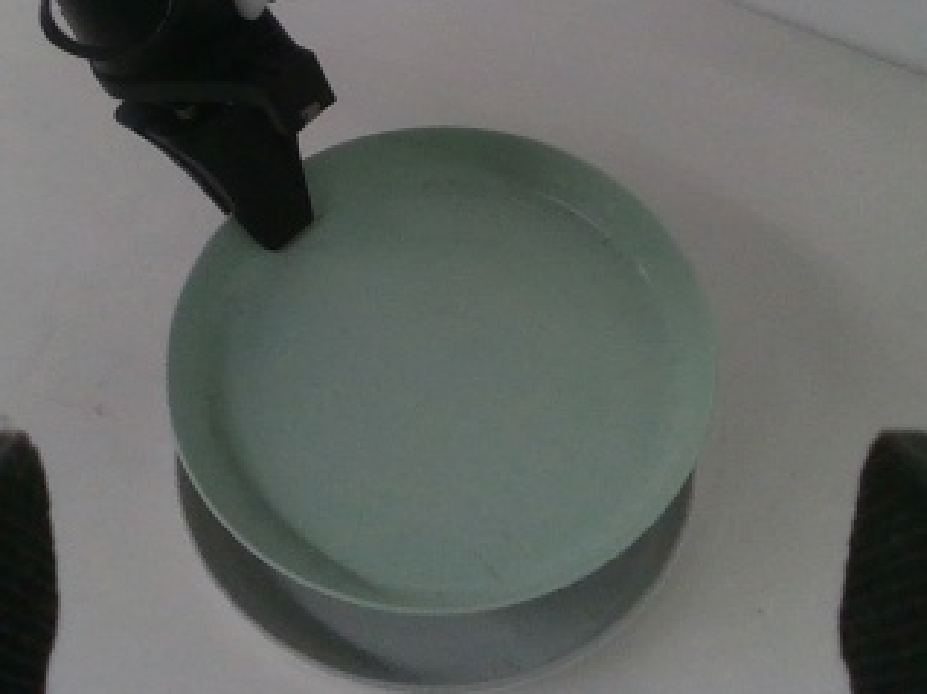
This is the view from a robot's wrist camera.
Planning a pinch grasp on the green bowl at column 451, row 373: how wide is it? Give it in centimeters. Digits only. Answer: 19
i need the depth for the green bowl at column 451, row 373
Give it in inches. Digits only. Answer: 18
